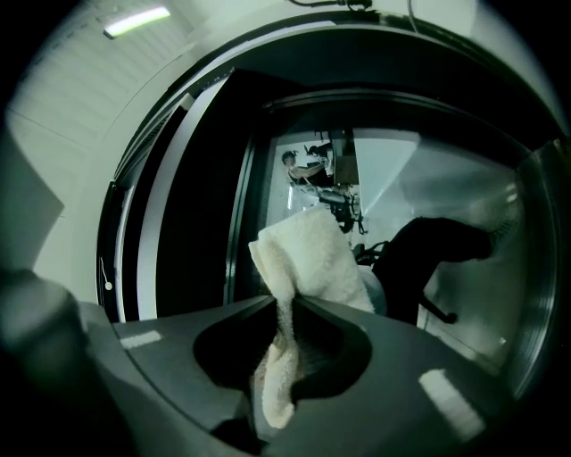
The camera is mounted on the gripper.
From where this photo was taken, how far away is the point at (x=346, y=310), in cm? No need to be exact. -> 7 centimeters
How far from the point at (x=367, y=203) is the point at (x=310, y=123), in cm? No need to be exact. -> 69 centimeters
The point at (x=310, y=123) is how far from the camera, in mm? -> 231 millimeters
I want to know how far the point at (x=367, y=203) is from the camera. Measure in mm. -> 755 millimeters
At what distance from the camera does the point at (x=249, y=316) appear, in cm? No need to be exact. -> 6 centimeters
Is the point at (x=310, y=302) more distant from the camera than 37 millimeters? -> yes
